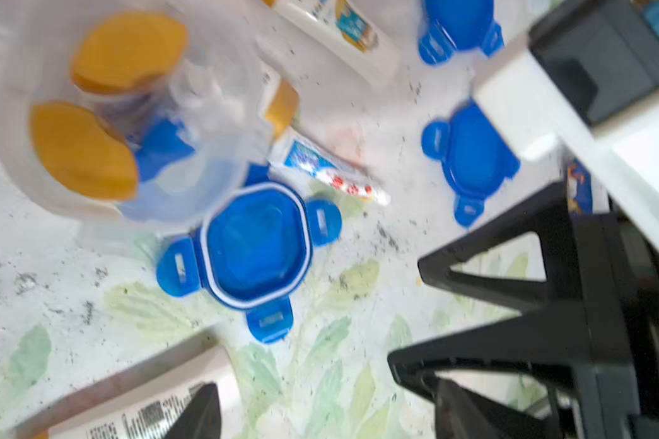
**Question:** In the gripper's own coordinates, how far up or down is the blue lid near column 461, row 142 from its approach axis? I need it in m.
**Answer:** Down: 0.064 m.

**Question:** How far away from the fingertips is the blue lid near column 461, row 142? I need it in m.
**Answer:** 0.318 m.

